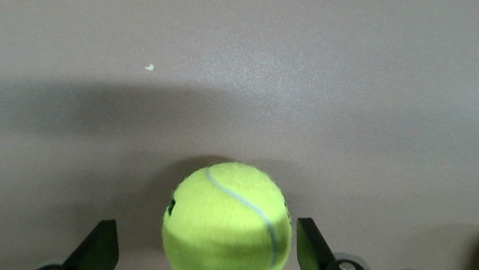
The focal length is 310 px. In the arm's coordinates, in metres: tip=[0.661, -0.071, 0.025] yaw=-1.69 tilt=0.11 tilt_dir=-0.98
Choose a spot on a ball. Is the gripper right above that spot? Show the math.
Ball: at (228, 230)
Spot straight below the gripper: (207, 226)
Offset right in the picture ≈ 0.009 m
Offset up in the picture ≈ 0.012 m
Picture right, in the arm's axes = (cos(yaw), sin(yaw)) = (cos(-1.69), sin(-1.69)) = (-0.119, -0.993)
Picture up, in the arm's axes = (-sin(yaw), cos(yaw)) = (0.993, -0.119)
Move = offset right × picture right + offset up × picture up = 0.009 × (-0.119, -0.993) + 0.012 × (0.993, -0.119) = (0.011, -0.010) m
Goal = tip + move = (0.661, -0.071) + (0.011, -0.010) = (0.672, -0.081) m
Distance to move = √(0.011² + (-0.010)²) = 0.015 m
Lined up (within 0.02 m)? 0.015 < 0.02, so yes
